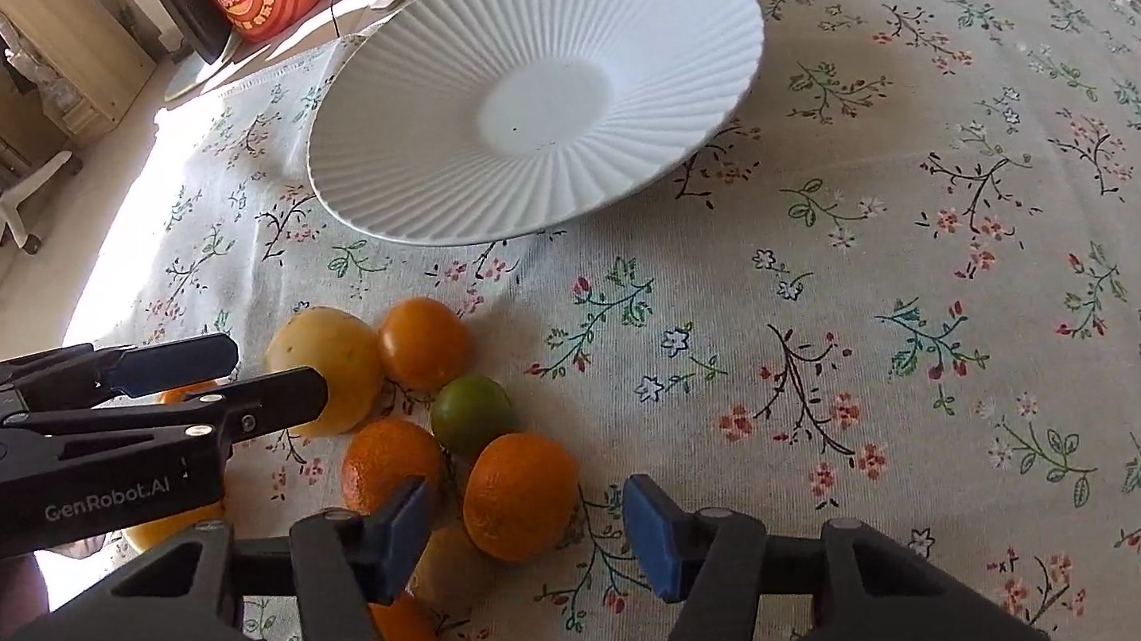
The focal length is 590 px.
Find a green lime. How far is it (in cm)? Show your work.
Location: (473, 412)
Endpoints: (437, 440), (504, 390)
Apparent size = √((504 - 437)² + (440 - 390)²) = 84 px
Real size ≈ 2.7 cm
Distance from the camera = focal length · real size / apparent size = 590 · 2.7 / 84 = 19.0 cm
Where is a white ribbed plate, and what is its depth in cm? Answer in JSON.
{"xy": [537, 94], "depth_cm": 26.7}
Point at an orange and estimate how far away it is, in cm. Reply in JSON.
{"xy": [520, 507], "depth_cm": 15.8}
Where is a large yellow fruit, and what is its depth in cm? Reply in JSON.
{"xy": [326, 359], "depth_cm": 20.3}
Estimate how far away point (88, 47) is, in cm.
123.8
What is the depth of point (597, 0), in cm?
26.1
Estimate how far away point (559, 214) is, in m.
0.182
